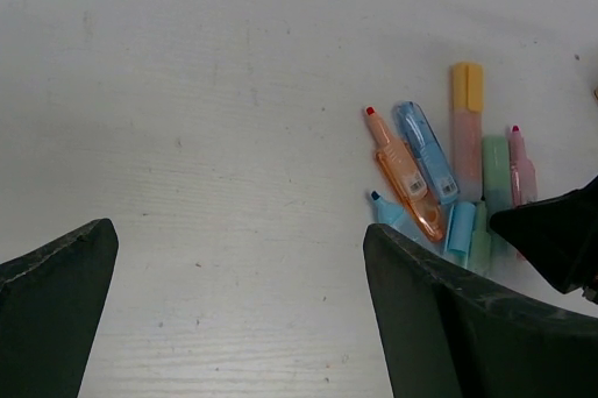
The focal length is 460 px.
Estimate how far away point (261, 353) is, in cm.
30.3
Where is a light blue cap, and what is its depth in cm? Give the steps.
Location: (461, 226)
Edges: (455, 255), (464, 203)
Span in pixels = sqrt((464 - 455)^2 + (255 - 203)^2) = 53 px
Physical span: about 4.1 cm
Distance from the camera = focal length * physical span / span in pixels = 460 * 4.1 / 53 = 35.6 cm
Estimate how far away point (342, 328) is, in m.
0.32
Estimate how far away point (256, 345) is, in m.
0.30
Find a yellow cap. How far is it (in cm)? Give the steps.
Location: (465, 72)
Edges: (453, 87), (483, 87)
Span in pixels = 483 - 453 = 30 px
Physical span: about 2.6 cm
Distance from the camera = focal length * physical span / span in pixels = 460 * 2.6 / 30 = 39.9 cm
